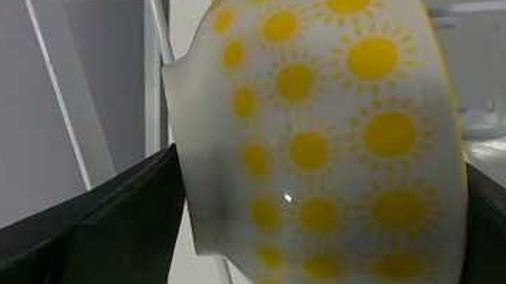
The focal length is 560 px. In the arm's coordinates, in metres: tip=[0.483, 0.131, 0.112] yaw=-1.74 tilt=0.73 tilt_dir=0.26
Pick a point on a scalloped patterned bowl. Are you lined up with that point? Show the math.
Scalloped patterned bowl: at (311, 102)
Spot straight below the gripper: (311, 164)
Gap right in the image: about 0.014 m
Gap up in the image: about 0.025 m
Image right, in the arm's axes = (cos(yaw), sin(yaw)) = (cos(-1.74), sin(-1.74)) = (-0.168, -0.986)
Image up, in the arm's axes = (-sin(yaw), cos(yaw)) = (0.986, -0.168)
Move = gap right * image right + gap up * image up = 0.014 * (-0.168, -0.986) + 0.025 * (0.986, -0.168) = (0.022, -0.018) m
New position = tip + move = (0.483, 0.131) + (0.022, -0.018) = (0.505, 0.113) m
Distance to move = sqrt(0.022^2 + (-0.018)^2) = 0.028 m
Lined up (within 0.02 m)? 0.028 >= 0.02, so no
